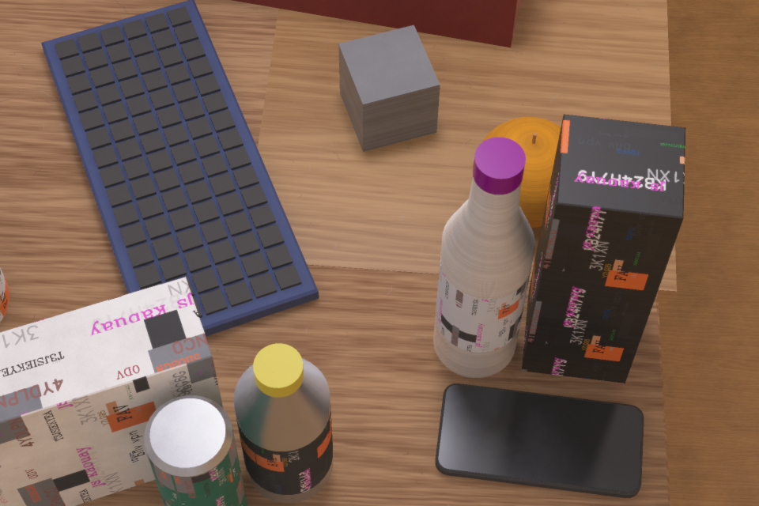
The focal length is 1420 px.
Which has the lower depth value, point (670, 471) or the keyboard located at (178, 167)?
The keyboard located at (178, 167).
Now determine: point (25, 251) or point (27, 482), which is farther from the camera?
Point (25, 251).
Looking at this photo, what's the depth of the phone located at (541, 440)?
0.980 m.
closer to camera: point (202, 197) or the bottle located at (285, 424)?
The bottle located at (285, 424).
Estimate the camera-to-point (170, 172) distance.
1.084 m.
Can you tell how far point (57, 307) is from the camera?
1.042 m.
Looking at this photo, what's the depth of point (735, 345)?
2.031 m.
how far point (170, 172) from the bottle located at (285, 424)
0.289 m.
